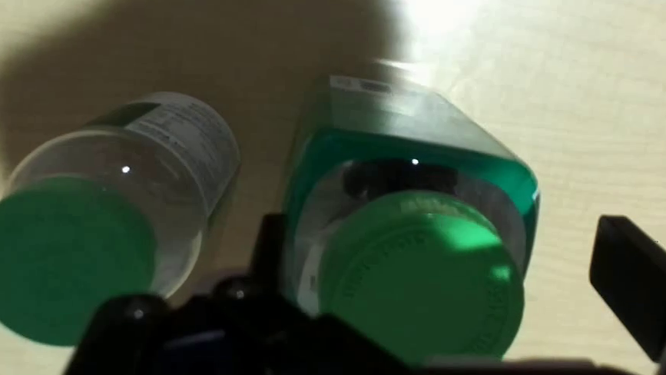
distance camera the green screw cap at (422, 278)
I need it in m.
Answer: 0.15 m
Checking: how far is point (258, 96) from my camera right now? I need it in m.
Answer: 0.34 m
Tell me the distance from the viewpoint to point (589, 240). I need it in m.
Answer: 0.37 m
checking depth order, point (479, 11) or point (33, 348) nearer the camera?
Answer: point (479, 11)
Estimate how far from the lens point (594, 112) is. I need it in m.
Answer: 0.35 m
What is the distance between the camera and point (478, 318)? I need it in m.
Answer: 0.16 m
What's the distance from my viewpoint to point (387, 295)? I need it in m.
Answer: 0.15 m
